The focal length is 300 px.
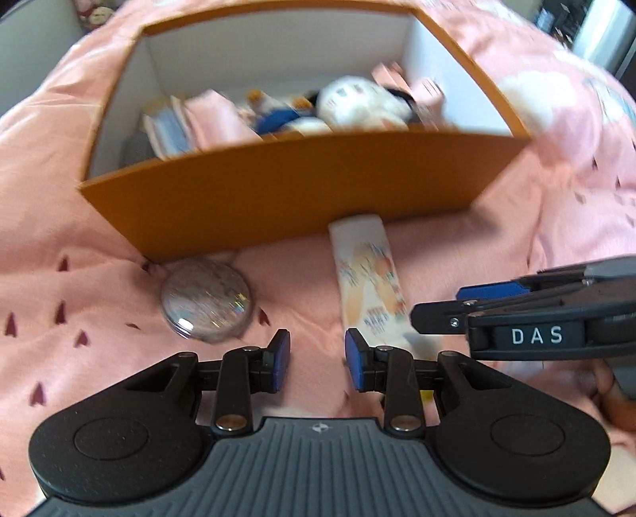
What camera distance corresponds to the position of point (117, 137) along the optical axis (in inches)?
6.40

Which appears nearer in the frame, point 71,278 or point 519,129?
point 71,278

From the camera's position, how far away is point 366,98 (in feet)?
0.70

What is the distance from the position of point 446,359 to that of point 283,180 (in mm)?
125

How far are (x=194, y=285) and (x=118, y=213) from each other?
3.15 inches

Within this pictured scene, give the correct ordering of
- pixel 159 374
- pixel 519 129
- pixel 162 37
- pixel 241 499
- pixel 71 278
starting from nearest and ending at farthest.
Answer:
pixel 241 499, pixel 159 374, pixel 71 278, pixel 519 129, pixel 162 37

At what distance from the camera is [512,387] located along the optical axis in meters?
0.06

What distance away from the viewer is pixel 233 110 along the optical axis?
6.73 inches

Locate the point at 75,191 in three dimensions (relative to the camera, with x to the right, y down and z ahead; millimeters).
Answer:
(-175, -52, 154)

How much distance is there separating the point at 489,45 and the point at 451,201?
38.9 centimetres

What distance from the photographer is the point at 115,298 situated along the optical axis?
163 millimetres

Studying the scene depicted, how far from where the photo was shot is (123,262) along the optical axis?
0.615ft

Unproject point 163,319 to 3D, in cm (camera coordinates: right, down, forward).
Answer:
(-10.8, 3.7, 18.2)

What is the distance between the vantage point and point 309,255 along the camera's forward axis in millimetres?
234

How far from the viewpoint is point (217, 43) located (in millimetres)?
234

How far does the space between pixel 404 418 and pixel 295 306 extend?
170 mm

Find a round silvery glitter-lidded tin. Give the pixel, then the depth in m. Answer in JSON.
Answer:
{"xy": [207, 300], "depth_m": 0.202}

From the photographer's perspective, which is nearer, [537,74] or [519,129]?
[519,129]

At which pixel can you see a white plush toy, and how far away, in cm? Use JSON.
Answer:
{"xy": [358, 102], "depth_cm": 21.1}
